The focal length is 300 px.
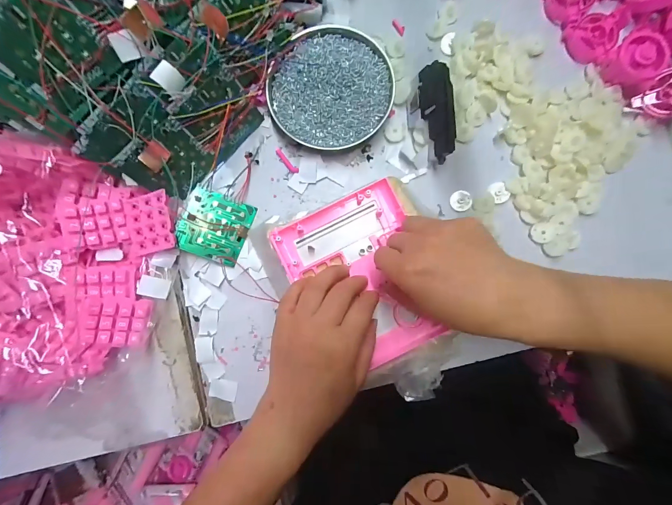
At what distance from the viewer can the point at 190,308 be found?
1.101 feet

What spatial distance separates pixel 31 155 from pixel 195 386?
0.878 ft

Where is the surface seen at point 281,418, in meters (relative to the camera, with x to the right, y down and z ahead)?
(-0.044, 0.131, 0.238)

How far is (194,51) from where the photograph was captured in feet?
0.924

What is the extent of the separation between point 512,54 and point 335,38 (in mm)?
200

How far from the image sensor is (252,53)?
1.011 feet

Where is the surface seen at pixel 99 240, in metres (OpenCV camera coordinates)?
(-0.241, -0.012, 0.302)

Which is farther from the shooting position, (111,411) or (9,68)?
(111,411)

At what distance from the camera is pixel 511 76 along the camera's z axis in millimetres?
334

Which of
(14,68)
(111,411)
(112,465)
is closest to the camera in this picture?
(14,68)

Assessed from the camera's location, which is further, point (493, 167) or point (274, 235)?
point (493, 167)

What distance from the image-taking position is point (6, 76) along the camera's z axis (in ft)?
0.800

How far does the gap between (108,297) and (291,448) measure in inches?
8.95

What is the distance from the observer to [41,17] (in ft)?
0.756

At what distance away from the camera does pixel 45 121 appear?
26.4cm

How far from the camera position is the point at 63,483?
0.715 metres

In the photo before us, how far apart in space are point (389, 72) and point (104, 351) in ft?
1.350

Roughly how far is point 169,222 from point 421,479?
324 mm

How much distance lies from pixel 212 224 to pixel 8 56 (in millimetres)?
200

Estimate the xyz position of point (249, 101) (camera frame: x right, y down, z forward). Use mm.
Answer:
(-94, -163, 322)

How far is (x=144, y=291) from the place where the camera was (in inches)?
12.11

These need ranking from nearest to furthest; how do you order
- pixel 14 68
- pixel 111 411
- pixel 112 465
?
1. pixel 14 68
2. pixel 111 411
3. pixel 112 465

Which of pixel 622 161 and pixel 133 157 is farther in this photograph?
pixel 622 161
